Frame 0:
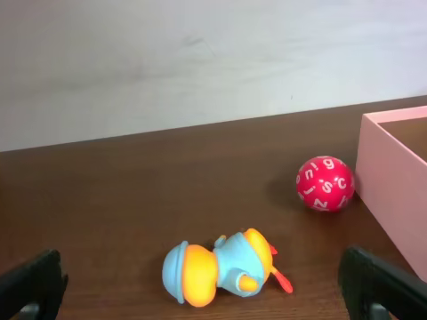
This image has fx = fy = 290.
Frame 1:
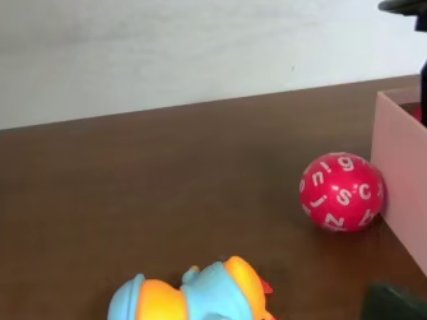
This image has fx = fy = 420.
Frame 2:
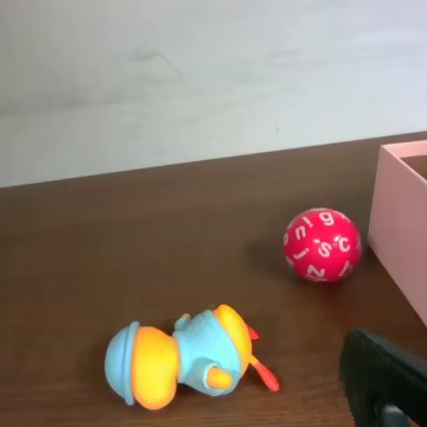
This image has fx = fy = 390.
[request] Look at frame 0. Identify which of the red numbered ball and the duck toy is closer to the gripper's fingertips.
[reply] duck toy
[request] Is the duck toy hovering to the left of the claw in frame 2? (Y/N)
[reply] N
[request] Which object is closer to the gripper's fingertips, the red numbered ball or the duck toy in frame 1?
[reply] duck toy
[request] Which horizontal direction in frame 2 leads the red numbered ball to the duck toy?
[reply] left
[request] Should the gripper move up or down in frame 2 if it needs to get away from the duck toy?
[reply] up
